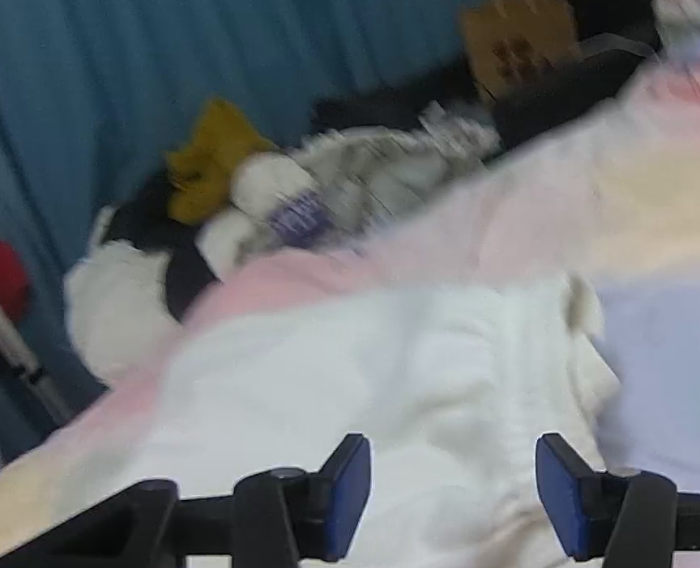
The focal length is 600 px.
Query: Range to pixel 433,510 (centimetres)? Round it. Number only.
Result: 26
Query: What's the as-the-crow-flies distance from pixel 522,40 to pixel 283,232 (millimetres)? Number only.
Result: 839
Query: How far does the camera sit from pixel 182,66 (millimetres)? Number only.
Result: 1469
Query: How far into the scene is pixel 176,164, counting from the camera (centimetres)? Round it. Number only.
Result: 127
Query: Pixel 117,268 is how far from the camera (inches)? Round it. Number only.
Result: 49
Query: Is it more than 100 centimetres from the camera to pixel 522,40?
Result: yes
